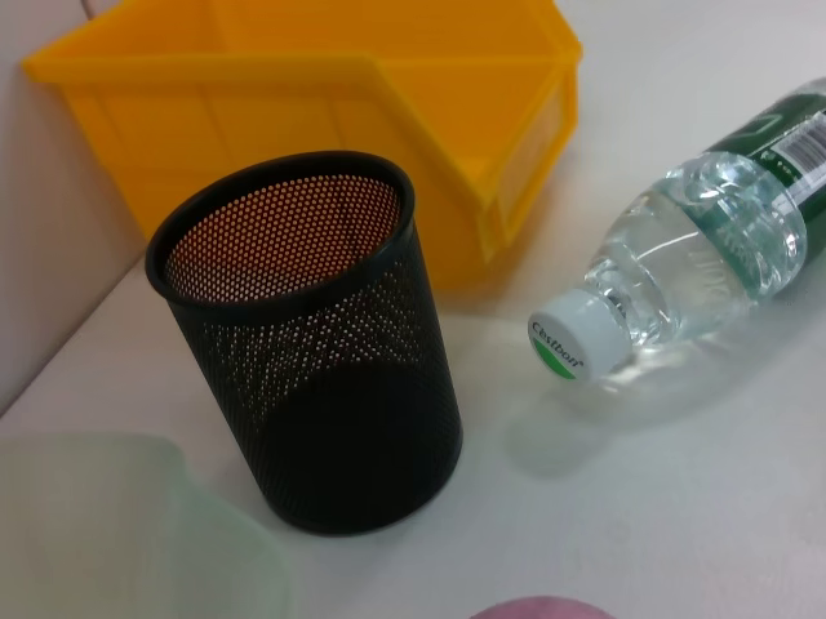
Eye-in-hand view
[request] Tell me how wide the pen holder located at [309, 348] is. I need it in cm.
[reply] 7.4 cm
[request] Give the 3D distance separating the bin located at [387, 89] and the pen holder located at [309, 348]. I need it in cm.
[reply] 11.3 cm
[request] Sanity check: how long is the pen holder located at [309, 348] really? I need it in cm.
[reply] 12.9 cm
[request] Estimate how far from the lens the bin located at [387, 89] is. I need it in cm.
[reply] 28.3 cm
